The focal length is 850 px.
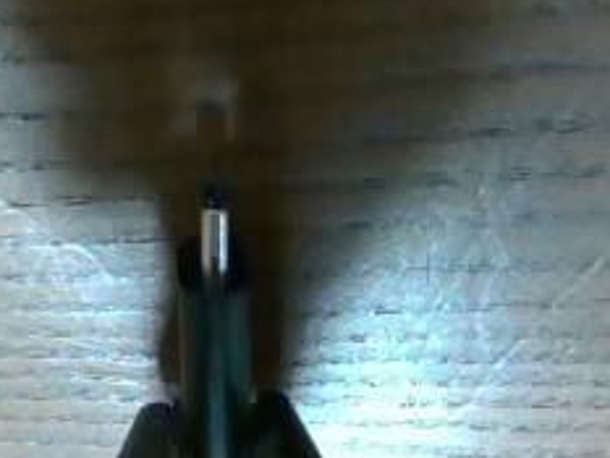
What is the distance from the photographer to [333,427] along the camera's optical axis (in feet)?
0.332

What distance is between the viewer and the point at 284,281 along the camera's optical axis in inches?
3.41

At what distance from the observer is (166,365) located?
9.5cm

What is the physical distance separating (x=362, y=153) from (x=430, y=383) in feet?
0.103

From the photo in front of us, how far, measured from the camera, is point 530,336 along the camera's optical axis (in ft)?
0.299

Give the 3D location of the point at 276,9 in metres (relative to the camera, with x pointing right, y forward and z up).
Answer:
(-0.002, 0.068, 0.018)

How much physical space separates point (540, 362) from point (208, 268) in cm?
3.6

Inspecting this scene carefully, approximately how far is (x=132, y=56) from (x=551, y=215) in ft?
0.133

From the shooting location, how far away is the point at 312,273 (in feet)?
0.282

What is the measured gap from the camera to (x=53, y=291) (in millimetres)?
88

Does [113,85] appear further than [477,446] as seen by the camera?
No

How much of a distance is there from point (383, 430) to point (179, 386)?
2.4 cm

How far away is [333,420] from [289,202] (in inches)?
1.25

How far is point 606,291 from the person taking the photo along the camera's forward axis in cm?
8.7

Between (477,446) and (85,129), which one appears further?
(477,446)

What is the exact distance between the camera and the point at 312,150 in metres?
0.076

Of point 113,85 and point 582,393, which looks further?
point 582,393

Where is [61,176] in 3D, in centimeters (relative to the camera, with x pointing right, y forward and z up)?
(-2.3, 7.8, 0.5)

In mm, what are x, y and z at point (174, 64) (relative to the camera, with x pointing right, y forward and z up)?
(-11, 71, 14)

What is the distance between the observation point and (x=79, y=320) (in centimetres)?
9.1
